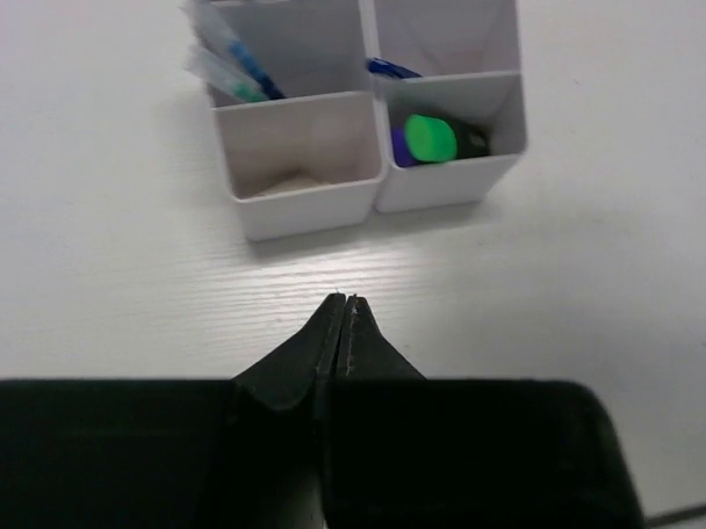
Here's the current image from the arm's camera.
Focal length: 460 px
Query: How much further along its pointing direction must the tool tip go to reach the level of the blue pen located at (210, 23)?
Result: 167 mm.
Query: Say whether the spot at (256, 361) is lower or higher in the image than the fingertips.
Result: Lower.
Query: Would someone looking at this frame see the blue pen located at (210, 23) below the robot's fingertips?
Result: No.
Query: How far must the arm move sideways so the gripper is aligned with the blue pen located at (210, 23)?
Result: 77 mm to the left.
